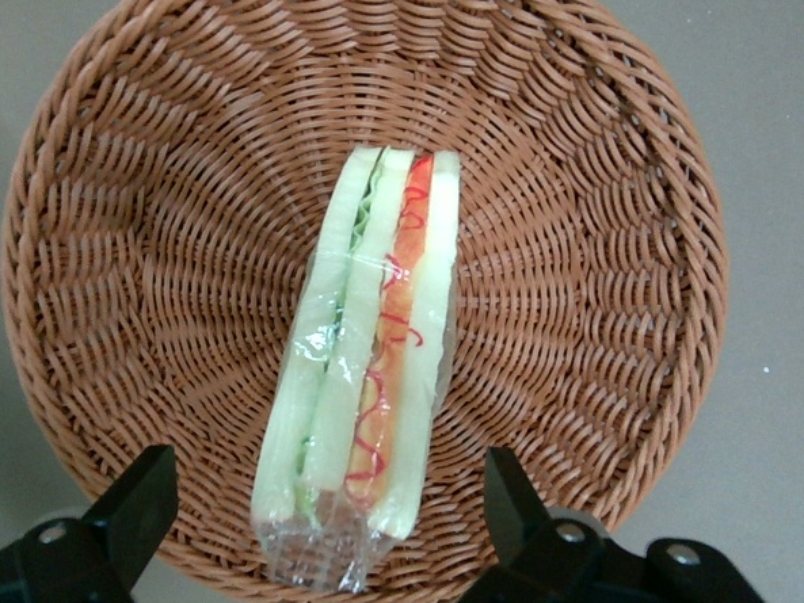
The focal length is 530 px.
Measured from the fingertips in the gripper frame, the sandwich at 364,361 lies 1 cm right, 3 cm up and 1 cm forward.
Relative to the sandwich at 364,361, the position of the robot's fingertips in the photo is lower.
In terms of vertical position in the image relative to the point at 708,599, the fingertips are further up.
